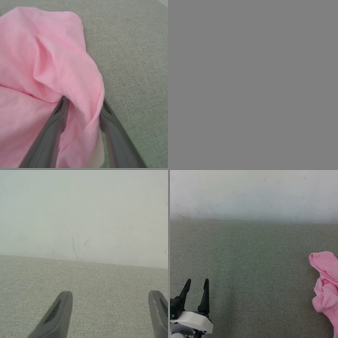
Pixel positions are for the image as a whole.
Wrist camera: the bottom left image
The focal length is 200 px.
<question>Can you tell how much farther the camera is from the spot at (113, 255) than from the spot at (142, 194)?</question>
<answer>4 in.</answer>
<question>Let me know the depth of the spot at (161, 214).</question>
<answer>19 in.</answer>
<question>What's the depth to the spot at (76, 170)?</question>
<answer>19 in.</answer>
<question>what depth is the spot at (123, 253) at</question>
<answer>22 in.</answer>
